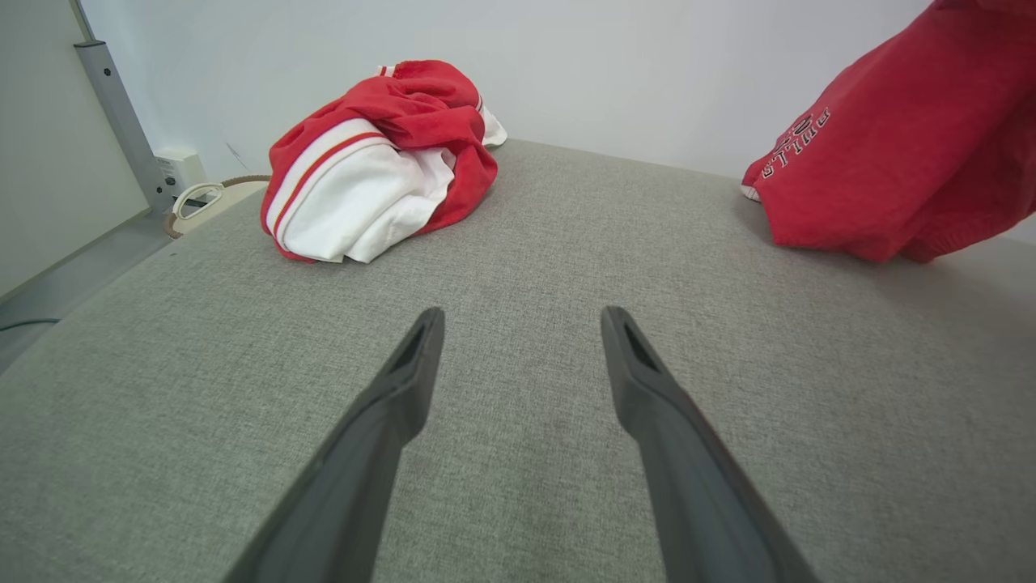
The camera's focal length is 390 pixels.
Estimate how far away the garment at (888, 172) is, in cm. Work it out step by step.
Actual size ≈ 12.7 cm
Endpoints: (888, 40), (888, 258)
Size in pixels = 258 - 40 = 218 px
Depth = focal length × actual size / size in pixels = 390 × 12.7 / 218 = 22.7 cm
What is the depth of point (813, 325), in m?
0.213
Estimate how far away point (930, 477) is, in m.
0.158
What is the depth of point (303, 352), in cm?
18.6
